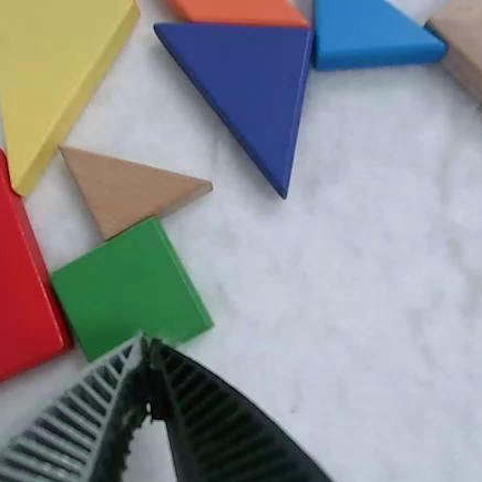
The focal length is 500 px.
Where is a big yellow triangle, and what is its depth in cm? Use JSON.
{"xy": [54, 47], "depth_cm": 14.3}
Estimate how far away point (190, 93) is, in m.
0.142
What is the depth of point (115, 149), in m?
0.144
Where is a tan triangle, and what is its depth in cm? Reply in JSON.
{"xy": [125, 193], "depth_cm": 13.1}
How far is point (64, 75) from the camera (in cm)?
14.1
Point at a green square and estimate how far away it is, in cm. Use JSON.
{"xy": [130, 287], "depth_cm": 12.5}
